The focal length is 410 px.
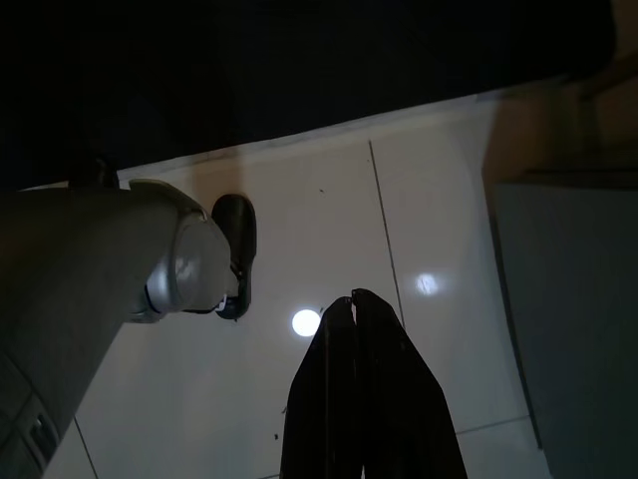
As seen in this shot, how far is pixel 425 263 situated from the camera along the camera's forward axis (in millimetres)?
626

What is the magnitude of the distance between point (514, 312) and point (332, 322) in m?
0.605

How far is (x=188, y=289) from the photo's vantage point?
11.09 inches

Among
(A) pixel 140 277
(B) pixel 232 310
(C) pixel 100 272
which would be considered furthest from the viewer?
(B) pixel 232 310

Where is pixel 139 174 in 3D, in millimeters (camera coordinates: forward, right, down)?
(603, -270, -91)

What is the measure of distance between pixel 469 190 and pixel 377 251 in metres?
0.167

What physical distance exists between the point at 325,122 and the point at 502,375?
48.8 centimetres

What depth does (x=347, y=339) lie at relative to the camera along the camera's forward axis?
8.2cm

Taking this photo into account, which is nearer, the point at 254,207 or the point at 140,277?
the point at 140,277

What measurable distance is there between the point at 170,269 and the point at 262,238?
36.0cm

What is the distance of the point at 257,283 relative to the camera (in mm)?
625

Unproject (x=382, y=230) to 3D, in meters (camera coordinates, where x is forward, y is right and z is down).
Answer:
(0.616, 0.096, -0.007)

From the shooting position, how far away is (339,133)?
0.596 meters

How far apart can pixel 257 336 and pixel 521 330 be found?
15.82 inches

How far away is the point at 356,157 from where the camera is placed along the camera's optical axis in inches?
23.66

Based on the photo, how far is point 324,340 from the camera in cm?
8.1

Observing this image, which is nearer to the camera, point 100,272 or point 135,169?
point 100,272

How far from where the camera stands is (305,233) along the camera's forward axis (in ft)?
2.019

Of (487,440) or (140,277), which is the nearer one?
(140,277)

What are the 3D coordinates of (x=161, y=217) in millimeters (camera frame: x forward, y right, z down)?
(240, -94, -11)

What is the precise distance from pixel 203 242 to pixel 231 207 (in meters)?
0.300

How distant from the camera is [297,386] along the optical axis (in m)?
0.075

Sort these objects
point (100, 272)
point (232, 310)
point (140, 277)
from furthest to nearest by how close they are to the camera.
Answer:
point (232, 310) → point (140, 277) → point (100, 272)
